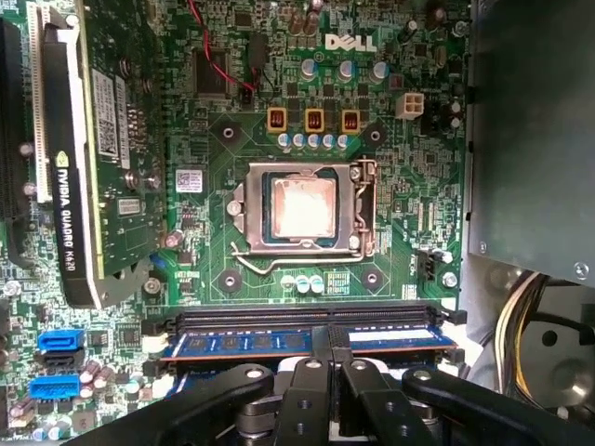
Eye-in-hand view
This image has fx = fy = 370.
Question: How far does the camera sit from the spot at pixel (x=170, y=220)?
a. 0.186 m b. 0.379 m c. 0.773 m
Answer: a. 0.186 m

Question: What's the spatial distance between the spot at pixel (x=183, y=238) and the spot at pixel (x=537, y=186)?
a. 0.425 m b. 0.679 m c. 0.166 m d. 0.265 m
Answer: c. 0.166 m

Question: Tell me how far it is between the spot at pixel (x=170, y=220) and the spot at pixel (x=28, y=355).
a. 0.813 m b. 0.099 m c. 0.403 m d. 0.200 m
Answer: b. 0.099 m

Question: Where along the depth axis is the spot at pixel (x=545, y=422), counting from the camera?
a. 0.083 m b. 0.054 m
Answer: a. 0.083 m

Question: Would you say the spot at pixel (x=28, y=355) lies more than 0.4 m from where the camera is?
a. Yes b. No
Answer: b. No

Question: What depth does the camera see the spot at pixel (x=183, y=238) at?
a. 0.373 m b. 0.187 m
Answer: b. 0.187 m

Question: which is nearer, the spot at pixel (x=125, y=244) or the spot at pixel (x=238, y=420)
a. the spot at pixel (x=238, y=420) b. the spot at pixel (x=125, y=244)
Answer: a. the spot at pixel (x=238, y=420)

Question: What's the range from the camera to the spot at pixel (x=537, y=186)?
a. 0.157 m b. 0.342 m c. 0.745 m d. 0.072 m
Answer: a. 0.157 m

